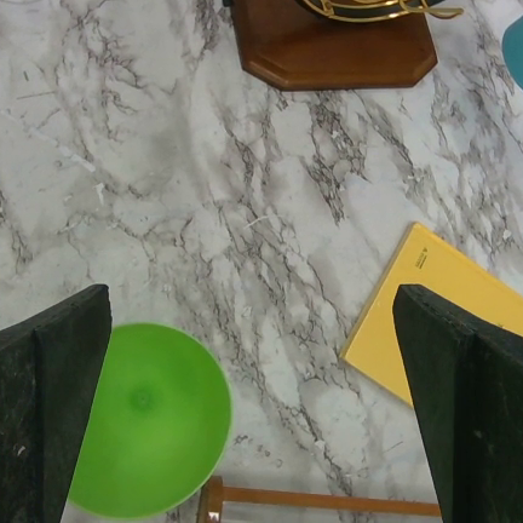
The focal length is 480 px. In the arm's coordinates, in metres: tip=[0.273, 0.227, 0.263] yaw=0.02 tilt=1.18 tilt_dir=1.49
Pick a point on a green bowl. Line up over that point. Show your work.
Green bowl: at (160, 417)
Going straight down, the gripper lands at: (181, 344)
Offset right in the image ≈ -0.018 m
Offset up in the image ≈ -0.049 m
Image right, in the arm's axes = (cos(yaw), sin(yaw)) = (cos(0.02), sin(0.02)) = (1.000, 0.020)
Image up, in the arm's axes = (-sin(yaw), cos(yaw)) = (-0.020, 1.000)
Move = offset right × image right + offset up × image up = -0.018 × (1.000, 0.020) + (-0.049) × (-0.020, 1.000) = (-0.017, -0.049) m
Target = tip + move = (0.273, 0.227) + (-0.017, -0.049) = (0.256, 0.178) m
Length of the move = √((-0.017)² + (-0.049)²) = 0.052 m
Lined up already (within 0.02 m)? 0.052 ≥ 0.02, so no
